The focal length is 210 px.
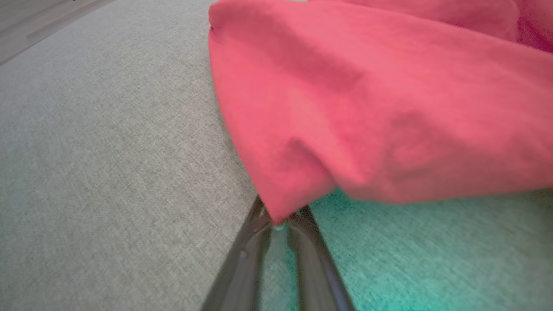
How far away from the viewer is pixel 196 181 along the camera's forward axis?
113 mm

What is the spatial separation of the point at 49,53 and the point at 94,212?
0.266 meters

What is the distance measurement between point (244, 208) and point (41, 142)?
17.6 cm

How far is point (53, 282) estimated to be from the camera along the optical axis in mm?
99

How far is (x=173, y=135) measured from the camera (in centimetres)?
13.2

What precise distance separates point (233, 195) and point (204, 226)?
0.065 feet

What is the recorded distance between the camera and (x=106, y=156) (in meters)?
0.132

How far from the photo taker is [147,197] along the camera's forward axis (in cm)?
11.3

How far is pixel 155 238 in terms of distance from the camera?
10.1cm

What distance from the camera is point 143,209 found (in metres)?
0.110

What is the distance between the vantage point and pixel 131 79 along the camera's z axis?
171mm

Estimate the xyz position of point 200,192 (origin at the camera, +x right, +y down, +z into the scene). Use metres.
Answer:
(-0.039, 0.010, 0.109)

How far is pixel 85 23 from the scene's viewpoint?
253 millimetres

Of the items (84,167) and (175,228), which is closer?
(175,228)

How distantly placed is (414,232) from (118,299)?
129 mm

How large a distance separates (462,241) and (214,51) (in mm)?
175

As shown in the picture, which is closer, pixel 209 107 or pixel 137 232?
pixel 137 232

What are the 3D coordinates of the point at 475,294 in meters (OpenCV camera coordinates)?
(0.072, 0.044, 0.073)

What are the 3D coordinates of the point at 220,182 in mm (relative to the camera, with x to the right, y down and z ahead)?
(-29, 5, 110)
